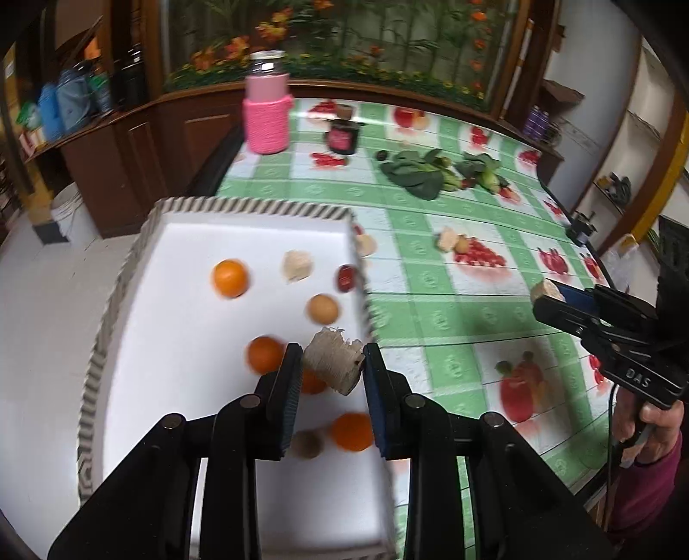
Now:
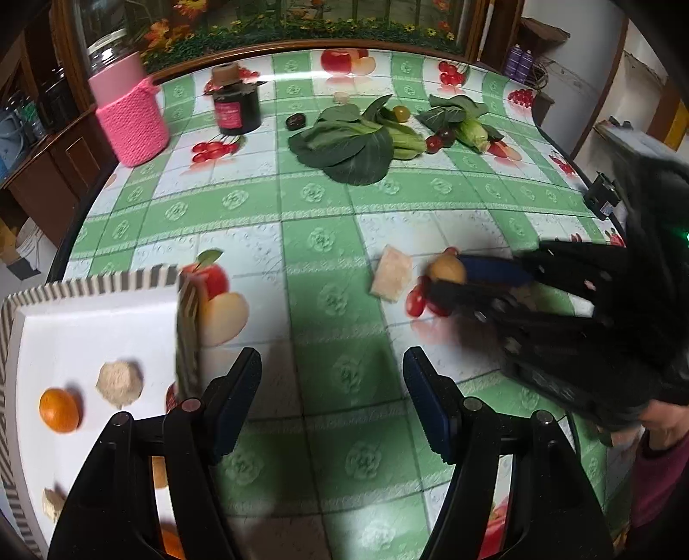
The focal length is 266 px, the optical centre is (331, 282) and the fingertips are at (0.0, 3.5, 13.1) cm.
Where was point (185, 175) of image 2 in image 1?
[312, 170]
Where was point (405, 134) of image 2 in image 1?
[450, 175]
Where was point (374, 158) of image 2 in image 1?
[433, 187]
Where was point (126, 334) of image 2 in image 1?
[294, 244]
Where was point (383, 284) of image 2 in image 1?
[445, 241]
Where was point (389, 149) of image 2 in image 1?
[441, 183]
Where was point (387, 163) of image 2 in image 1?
[439, 191]
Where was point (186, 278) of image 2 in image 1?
[351, 217]
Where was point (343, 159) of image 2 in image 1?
[416, 183]
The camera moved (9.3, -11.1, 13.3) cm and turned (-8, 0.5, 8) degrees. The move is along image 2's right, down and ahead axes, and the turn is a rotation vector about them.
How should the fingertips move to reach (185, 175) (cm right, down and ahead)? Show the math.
In image 1: (312, 170)
Lens distortion: too large to triangulate
Depth by eye ≈ 23.2 cm
Right of the camera ≈ -15.4 cm
Down from the camera ≈ -11.2 cm
Offset = (right, down, depth) - fingertips = (-15.4, -11.2, 23.2) - (0.0, 3.5, 13.1) = (-15.4, -14.7, 10.1) cm
Between the fingers? no
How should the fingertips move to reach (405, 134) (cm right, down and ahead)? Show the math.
In image 1: (450, 175)
Lens distortion: too large to triangulate
Depth by eye ≈ 23.4 cm
Right of the camera ≈ 7.6 cm
Down from the camera ≈ -15.2 cm
Offset = (right, down, depth) - fingertips = (7.6, -15.2, 23.4) - (0.0, 3.5, 13.1) = (7.6, -18.7, 10.3) cm
Between the fingers? no
